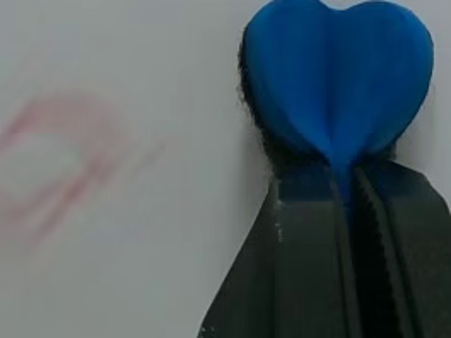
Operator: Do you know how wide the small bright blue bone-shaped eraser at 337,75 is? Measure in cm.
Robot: I'd say 2.8 centimetres.
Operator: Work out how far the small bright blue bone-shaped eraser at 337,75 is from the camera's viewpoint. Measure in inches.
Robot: I'd estimate 3.9 inches.
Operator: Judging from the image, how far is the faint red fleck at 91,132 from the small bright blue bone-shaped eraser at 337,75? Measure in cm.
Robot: Roughly 4.5 centimetres in a straight line.
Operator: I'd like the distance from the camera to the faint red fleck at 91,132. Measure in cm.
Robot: The faint red fleck at 91,132 sits about 11.7 centimetres away.
